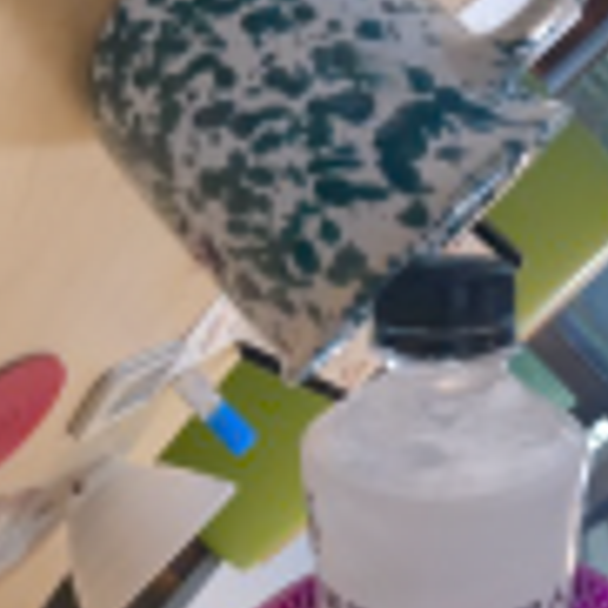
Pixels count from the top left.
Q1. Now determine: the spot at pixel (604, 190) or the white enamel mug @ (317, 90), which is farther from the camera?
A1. It would be the spot at pixel (604, 190).

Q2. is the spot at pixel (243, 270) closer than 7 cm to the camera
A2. No.

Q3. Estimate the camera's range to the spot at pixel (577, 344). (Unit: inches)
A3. Estimated at 99.0 in.

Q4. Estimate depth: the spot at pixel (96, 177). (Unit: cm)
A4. Around 17.7 cm.

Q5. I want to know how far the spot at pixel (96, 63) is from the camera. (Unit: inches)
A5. It's about 5.0 in away.

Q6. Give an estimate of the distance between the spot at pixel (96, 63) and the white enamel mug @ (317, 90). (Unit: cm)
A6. Close to 6.1 cm.

